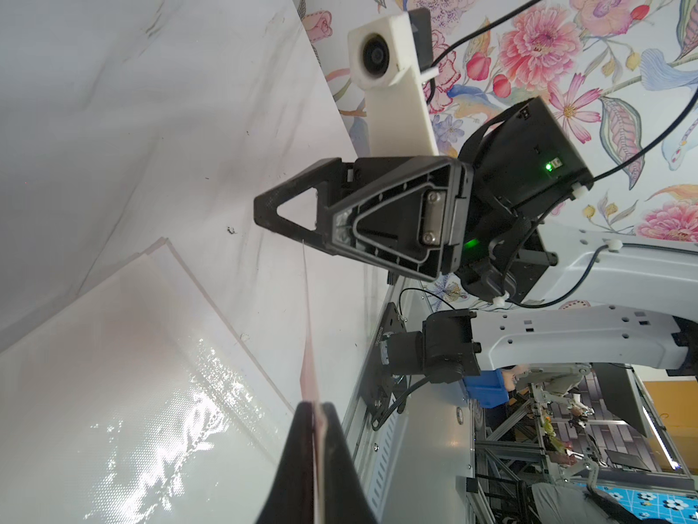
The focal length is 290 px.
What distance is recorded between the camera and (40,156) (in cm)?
16.3

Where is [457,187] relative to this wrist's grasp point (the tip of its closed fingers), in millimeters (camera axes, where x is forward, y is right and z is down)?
(74, 68, -88)

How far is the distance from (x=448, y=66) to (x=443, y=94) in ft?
0.14

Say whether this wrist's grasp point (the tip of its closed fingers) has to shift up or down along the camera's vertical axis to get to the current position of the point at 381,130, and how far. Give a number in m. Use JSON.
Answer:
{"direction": "up", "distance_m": 0.129}

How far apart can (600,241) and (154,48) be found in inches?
17.03

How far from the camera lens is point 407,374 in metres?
0.46

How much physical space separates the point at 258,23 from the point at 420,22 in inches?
13.59

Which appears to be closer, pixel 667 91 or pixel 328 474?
pixel 328 474

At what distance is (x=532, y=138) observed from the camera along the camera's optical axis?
205 mm

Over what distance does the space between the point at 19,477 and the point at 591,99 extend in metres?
0.78

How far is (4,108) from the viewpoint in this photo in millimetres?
153

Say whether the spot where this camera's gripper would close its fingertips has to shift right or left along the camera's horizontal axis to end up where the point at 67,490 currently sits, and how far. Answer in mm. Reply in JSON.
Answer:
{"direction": "left", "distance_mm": 141}

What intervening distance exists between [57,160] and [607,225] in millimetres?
812

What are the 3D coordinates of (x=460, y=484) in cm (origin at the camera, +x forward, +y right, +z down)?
(71.4, 25.2, 48.0)

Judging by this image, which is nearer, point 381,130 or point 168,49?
point 381,130

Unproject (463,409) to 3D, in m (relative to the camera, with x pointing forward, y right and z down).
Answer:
(0.877, 0.321, 0.393)

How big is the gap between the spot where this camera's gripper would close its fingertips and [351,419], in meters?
0.33

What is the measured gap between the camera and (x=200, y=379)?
0.723ft

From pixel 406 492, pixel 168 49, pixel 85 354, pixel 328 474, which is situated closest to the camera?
pixel 328 474

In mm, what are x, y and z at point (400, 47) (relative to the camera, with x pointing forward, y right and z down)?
(159, 27, -108)

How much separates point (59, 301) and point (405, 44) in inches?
9.48

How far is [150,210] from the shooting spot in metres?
0.22

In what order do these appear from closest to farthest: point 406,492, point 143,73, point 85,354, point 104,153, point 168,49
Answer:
point 85,354, point 104,153, point 143,73, point 168,49, point 406,492

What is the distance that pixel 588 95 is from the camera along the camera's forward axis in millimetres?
525

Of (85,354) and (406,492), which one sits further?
(406,492)

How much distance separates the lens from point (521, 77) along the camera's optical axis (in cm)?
53.7

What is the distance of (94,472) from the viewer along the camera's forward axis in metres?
0.15
